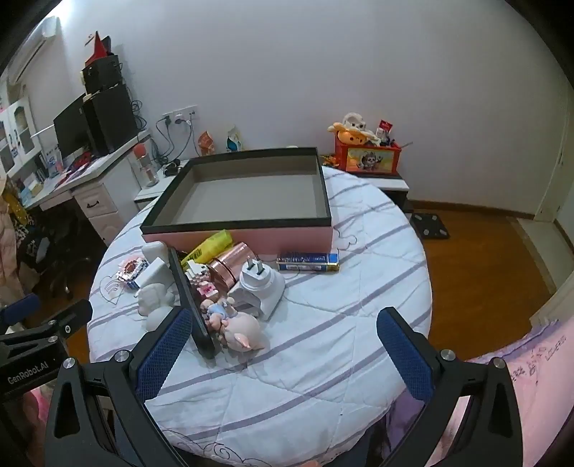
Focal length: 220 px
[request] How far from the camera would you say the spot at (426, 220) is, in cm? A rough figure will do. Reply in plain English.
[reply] Measured from the camera, the spot at (426, 220) is 134 centimeters away.
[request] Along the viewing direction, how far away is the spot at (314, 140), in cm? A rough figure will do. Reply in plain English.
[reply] From where the picture was taken, the spot at (314, 140) is about 118 centimeters away.
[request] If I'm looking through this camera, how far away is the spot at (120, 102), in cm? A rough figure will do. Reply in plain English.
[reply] The spot at (120, 102) appears at a camera distance of 79 centimeters.
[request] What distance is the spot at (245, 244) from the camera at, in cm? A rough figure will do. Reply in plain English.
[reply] Along the camera's viewing axis, the spot at (245, 244) is 27 centimeters out.
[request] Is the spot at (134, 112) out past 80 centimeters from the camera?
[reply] yes
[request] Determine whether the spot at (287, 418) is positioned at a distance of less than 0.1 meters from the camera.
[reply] no
